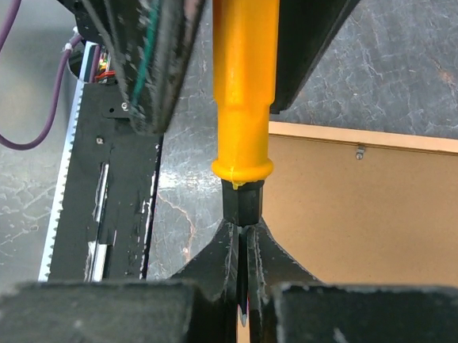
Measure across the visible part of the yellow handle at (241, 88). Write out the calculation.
True size ~ 1.7 cm
Opposite edges: (213, 88), (274, 88)
Size in the image = 274 - 213 = 61 px
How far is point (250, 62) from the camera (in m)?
0.090
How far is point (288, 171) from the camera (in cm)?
38.3
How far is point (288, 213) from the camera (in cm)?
37.2
